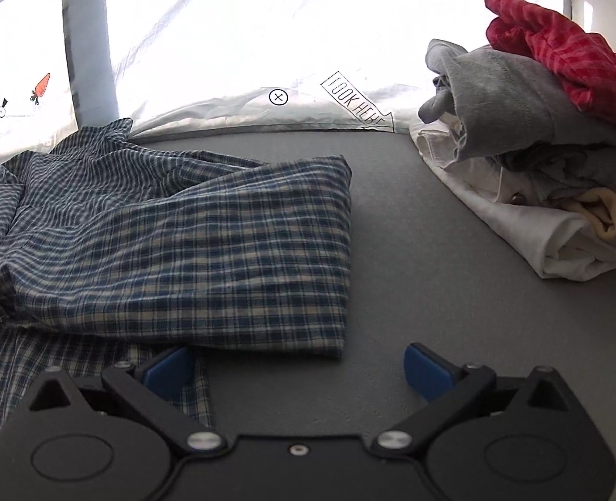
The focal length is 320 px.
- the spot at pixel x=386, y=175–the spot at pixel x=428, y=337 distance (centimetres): 21.8
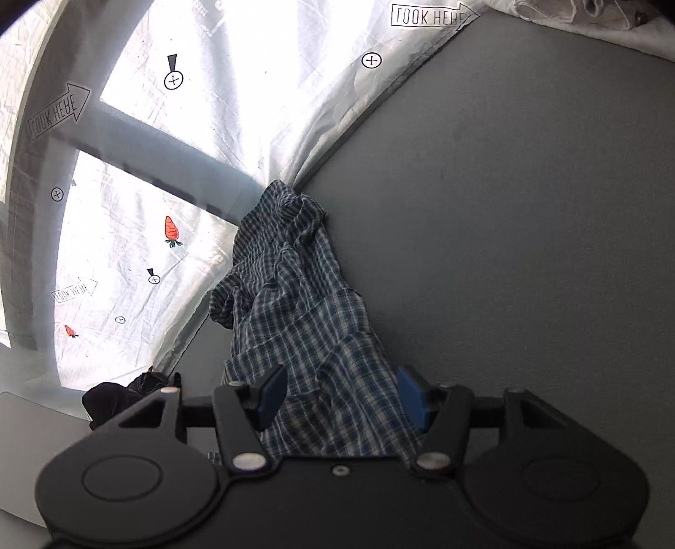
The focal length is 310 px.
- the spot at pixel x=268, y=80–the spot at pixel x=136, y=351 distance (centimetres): 75.8
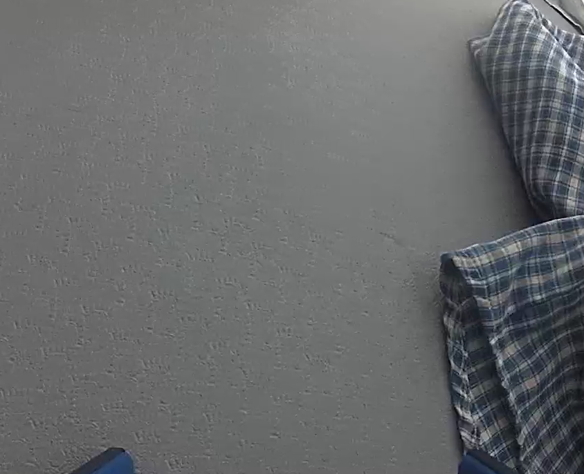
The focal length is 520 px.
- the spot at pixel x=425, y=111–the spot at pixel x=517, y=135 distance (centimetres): 5.3
